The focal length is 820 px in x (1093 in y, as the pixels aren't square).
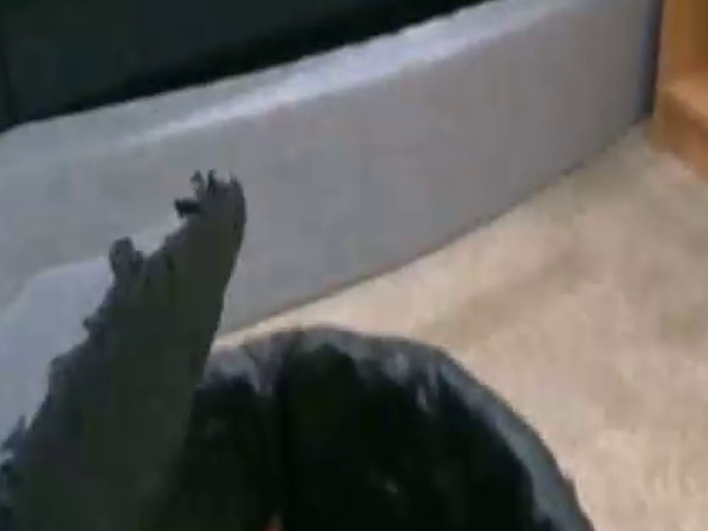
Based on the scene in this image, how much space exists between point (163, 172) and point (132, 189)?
1.09 inches

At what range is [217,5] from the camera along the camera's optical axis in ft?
2.42

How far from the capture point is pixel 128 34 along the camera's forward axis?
723 millimetres

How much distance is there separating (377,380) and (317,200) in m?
0.47

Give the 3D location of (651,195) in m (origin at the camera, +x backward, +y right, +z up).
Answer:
(-0.917, 0.349, 0.061)

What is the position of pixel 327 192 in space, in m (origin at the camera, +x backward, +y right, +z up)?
(-0.801, -0.022, 0.053)

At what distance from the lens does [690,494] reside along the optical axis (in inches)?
25.42

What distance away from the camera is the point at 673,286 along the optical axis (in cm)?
81.6

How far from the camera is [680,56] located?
3.090 ft

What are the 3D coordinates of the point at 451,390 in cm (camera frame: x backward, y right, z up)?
(-31.3, 3.8, -3.6)

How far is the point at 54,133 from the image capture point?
2.400ft

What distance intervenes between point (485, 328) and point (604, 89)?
0.30m

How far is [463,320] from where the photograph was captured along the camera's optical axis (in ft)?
2.67

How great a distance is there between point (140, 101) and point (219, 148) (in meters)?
0.07

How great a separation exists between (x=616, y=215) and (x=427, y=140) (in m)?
0.24

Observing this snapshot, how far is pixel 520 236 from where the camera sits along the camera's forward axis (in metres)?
0.89

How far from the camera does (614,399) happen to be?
72.4 cm

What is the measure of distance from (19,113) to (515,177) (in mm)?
482
